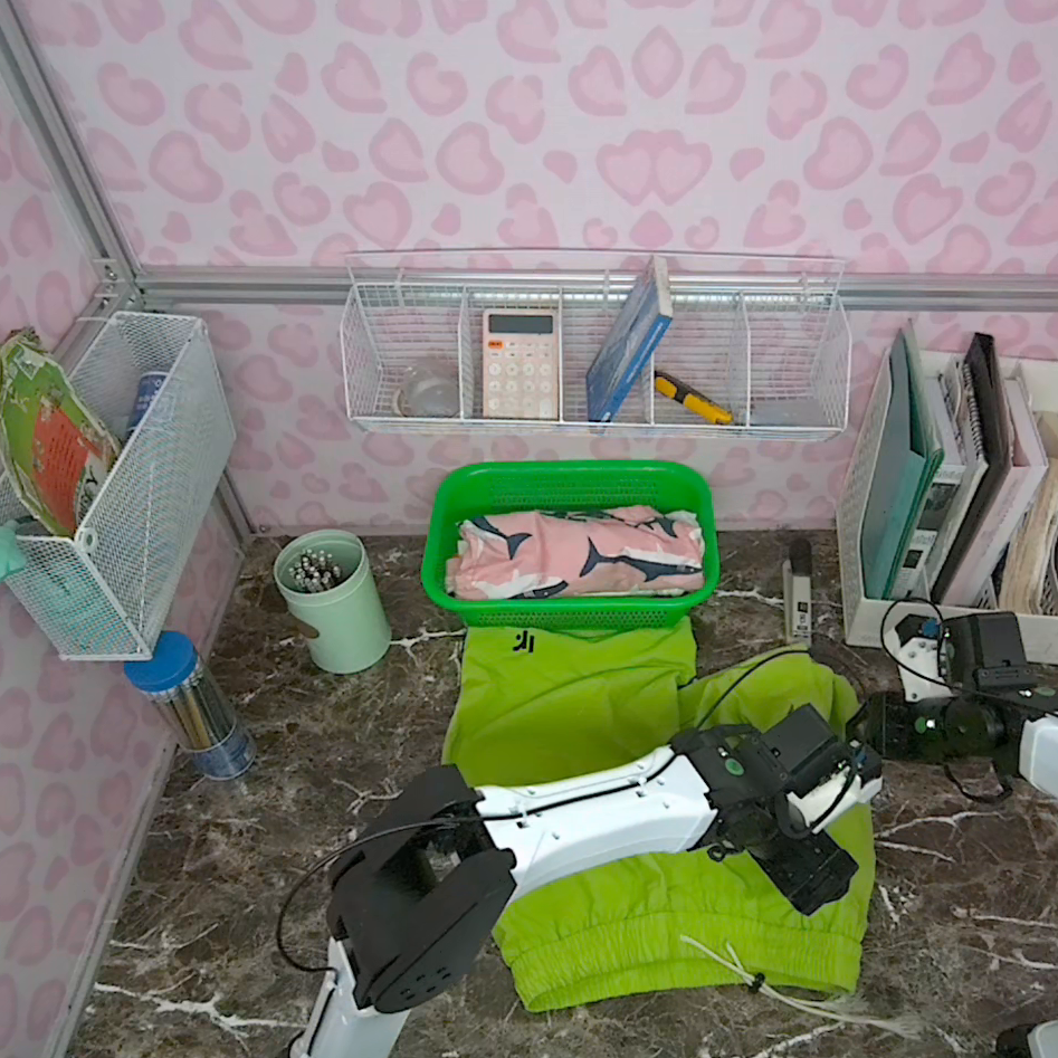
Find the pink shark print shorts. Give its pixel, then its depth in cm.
(621, 551), 100.6 cm
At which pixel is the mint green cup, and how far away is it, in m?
(329, 581), 0.951 m
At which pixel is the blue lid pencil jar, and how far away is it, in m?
(190, 709), 0.879 m
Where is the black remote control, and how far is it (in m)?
(799, 627), 1.079 m
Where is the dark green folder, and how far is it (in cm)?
(908, 470), 87.9 cm
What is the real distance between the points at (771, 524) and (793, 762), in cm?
65.3
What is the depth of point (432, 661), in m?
1.086
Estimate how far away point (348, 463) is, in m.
1.190
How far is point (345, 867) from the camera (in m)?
0.522
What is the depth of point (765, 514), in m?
1.262
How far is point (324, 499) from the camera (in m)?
1.234
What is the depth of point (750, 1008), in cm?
81.7
